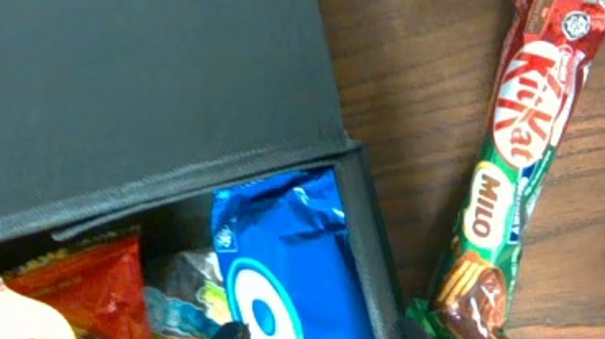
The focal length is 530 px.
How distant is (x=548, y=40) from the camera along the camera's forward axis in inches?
6.51

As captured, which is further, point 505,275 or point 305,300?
point 505,275

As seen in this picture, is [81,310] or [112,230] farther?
[112,230]

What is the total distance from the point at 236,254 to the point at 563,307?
126 millimetres

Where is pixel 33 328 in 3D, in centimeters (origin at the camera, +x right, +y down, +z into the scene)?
(-7.1, 4.2, 14.2)

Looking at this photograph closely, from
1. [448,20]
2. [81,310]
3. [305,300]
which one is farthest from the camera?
[448,20]

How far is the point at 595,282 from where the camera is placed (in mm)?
194

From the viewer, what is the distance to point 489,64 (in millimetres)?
194

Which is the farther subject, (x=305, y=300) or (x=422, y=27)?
(x=422, y=27)

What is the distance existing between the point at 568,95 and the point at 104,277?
6.47 inches

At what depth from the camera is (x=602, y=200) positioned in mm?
192

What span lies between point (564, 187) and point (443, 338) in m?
0.071

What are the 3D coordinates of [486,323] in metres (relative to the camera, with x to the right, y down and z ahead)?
(0.061, 0.051, 0.176)

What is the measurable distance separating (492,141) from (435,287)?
0.178ft

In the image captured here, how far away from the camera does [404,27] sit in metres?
0.198

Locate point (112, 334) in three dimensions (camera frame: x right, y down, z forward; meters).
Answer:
(-0.062, 0.054, 0.173)

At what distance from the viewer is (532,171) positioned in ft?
0.561

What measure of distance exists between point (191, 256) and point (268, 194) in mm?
54

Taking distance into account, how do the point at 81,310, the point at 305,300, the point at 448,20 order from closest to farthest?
the point at 305,300, the point at 81,310, the point at 448,20

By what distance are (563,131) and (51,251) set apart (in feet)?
0.611

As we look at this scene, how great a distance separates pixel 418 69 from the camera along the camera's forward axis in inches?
7.81

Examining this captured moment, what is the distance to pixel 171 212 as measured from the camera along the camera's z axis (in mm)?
202

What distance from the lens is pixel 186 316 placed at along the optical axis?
0.189m
